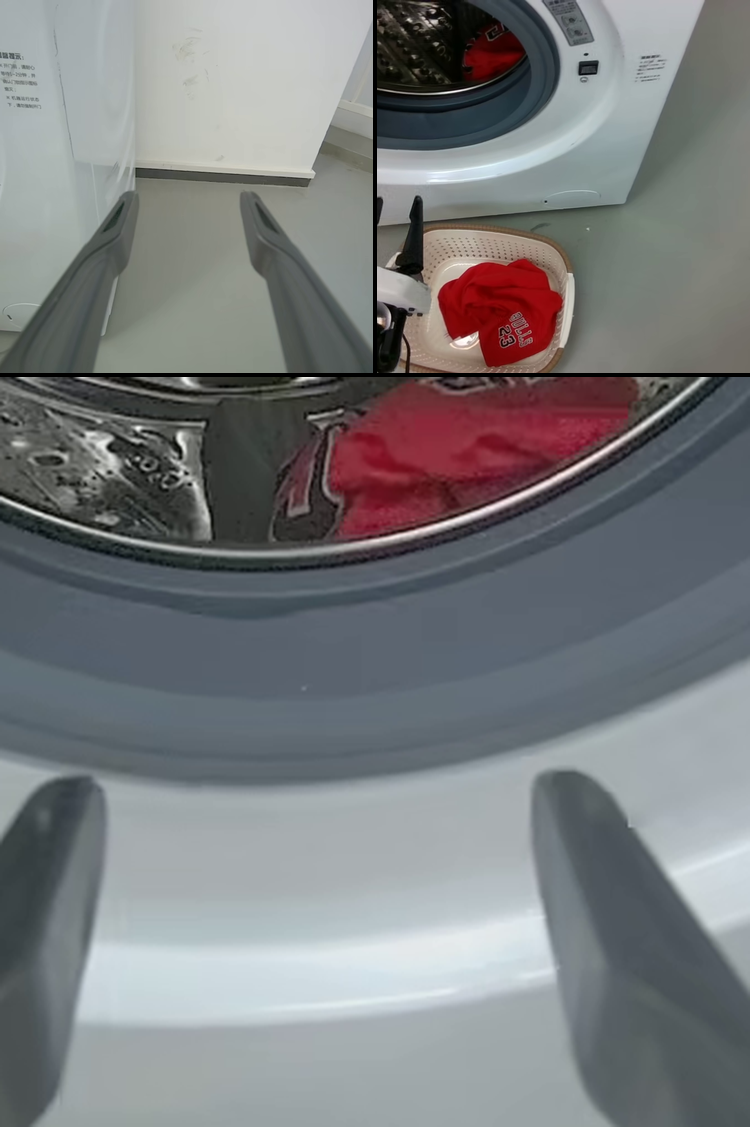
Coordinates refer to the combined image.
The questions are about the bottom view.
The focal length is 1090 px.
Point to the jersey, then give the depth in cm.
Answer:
[466,436], 35.4 cm

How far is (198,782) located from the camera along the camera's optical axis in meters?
0.274

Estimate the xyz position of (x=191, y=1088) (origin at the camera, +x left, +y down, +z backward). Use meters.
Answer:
(0.058, 0.107, -0.343)

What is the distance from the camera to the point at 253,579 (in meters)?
0.318

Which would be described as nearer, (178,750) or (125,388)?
(178,750)

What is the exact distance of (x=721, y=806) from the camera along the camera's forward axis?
308 millimetres

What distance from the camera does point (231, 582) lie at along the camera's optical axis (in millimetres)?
314

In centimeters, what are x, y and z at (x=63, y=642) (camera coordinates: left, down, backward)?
(7.6, -2.7, -26.2)

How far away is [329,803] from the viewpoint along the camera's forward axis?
0.288m

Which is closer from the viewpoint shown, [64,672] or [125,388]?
[64,672]

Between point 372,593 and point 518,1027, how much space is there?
0.143 m

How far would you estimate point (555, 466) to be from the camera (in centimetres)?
32.3

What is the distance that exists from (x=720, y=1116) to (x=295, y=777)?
0.212m

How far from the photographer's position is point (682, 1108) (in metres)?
0.072

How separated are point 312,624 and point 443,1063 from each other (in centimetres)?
15.3

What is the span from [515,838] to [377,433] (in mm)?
153

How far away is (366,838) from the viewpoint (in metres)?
0.299
